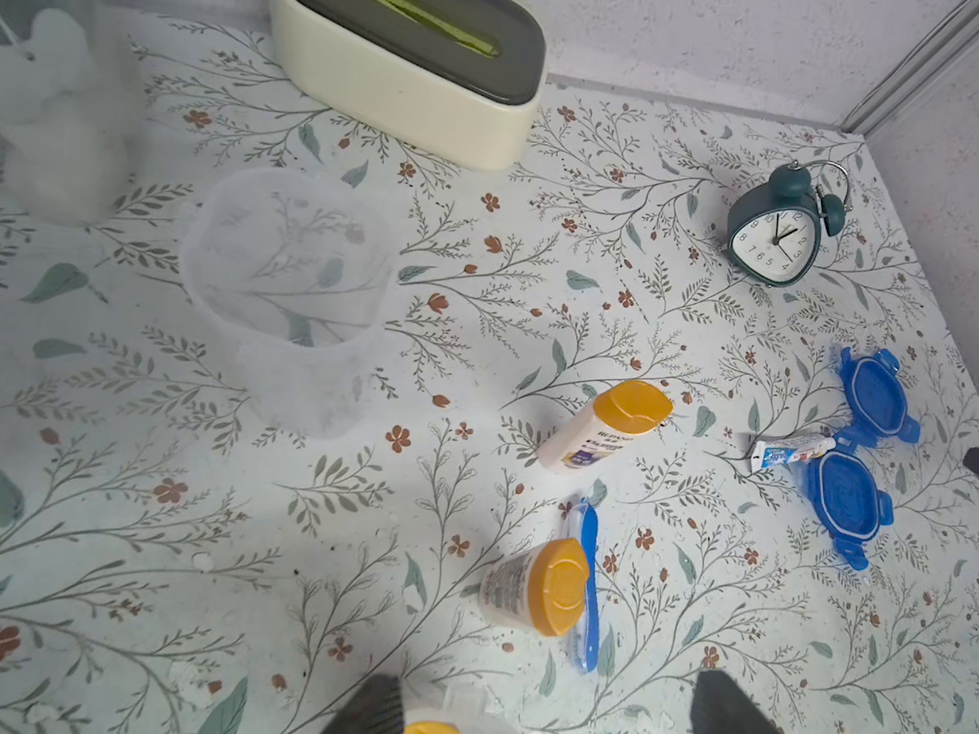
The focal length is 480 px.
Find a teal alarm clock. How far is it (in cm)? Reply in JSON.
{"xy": [783, 215], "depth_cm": 45.9}
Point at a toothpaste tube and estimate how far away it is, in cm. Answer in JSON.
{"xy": [774, 452], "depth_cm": 42.8}
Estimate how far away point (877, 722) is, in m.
0.40
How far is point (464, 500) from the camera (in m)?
0.33
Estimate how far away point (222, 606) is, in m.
0.27
